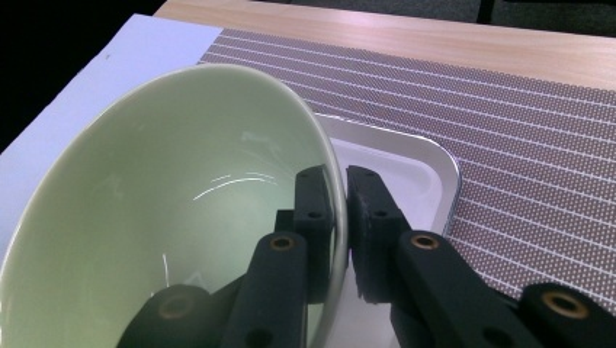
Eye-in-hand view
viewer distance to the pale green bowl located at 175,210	140 millimeters
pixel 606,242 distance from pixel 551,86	104 millimeters
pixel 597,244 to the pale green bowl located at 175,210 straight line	208 millimeters
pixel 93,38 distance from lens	763 millimeters
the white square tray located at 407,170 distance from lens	205 millimeters
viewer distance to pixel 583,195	171 millimeters
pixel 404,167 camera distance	206 millimeters
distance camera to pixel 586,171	176 millimeters
